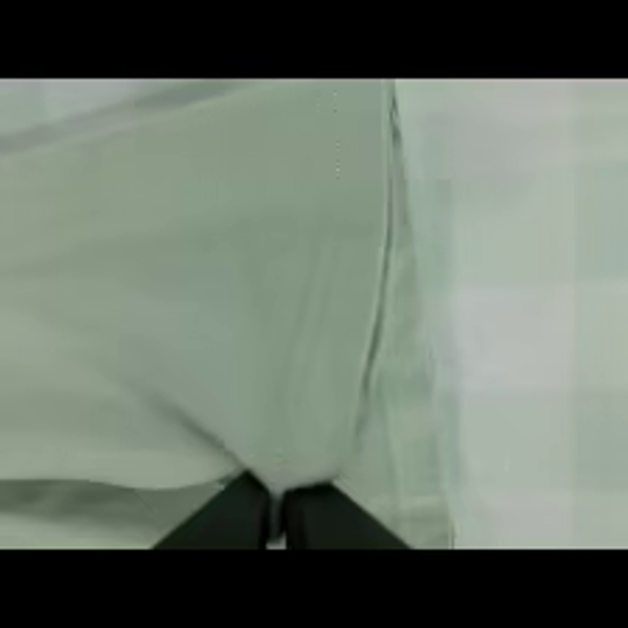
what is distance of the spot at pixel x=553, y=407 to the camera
243mm.
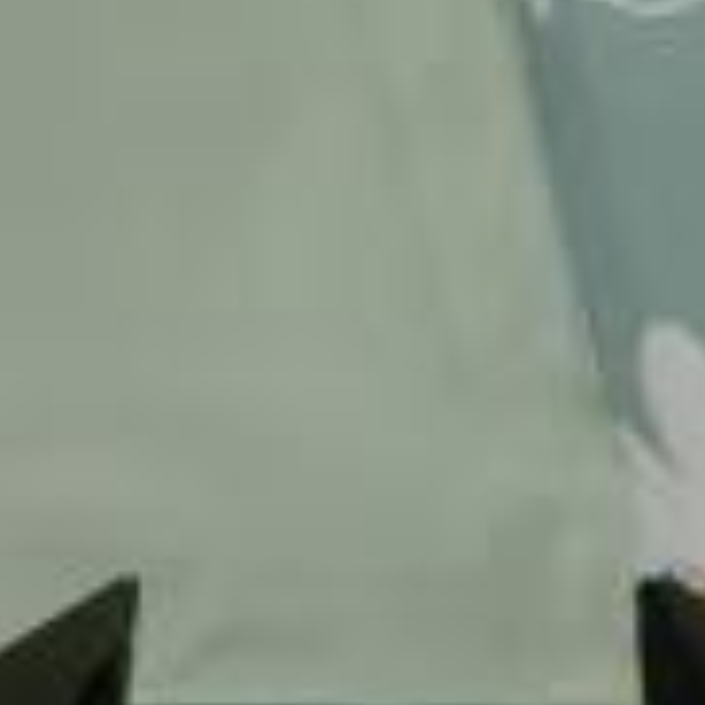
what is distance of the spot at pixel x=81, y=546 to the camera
343mm.
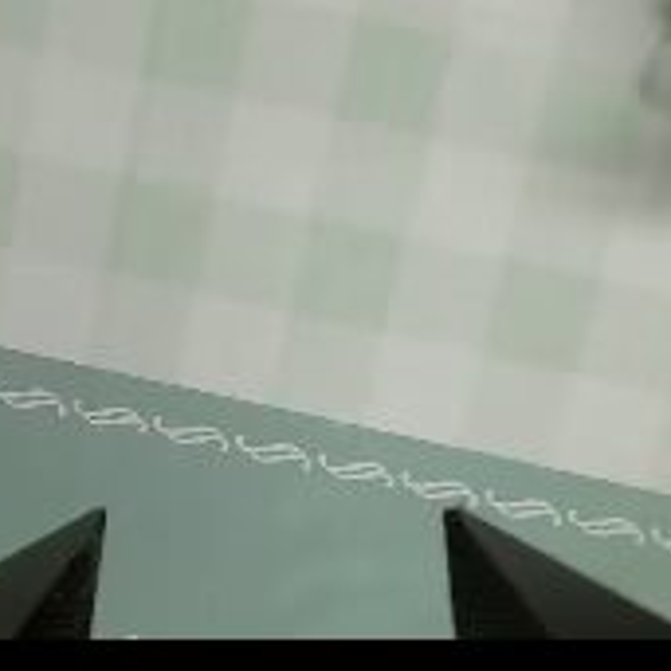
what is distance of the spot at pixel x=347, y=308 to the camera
373mm.
